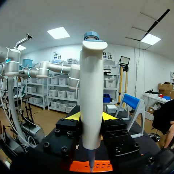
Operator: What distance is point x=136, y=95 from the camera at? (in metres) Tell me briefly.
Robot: Roughly 2.50 m.
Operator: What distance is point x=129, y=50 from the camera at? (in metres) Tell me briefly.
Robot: Roughly 2.45 m.
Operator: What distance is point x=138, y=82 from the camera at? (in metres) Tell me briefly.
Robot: Roughly 2.47 m.
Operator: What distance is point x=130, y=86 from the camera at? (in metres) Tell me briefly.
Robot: Roughly 2.52 m.
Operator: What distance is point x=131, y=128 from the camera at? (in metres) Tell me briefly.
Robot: Roughly 0.47 m.
